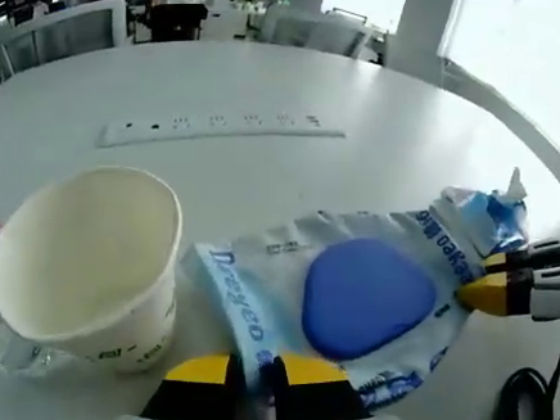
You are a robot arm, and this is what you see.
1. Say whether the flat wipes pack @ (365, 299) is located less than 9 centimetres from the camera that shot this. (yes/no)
no
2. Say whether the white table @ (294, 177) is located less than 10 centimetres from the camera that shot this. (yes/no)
no
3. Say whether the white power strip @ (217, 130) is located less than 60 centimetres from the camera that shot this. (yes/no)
yes
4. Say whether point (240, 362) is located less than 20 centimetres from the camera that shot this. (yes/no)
yes
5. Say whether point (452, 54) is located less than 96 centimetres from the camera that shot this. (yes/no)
no
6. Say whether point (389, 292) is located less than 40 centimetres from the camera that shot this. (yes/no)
yes
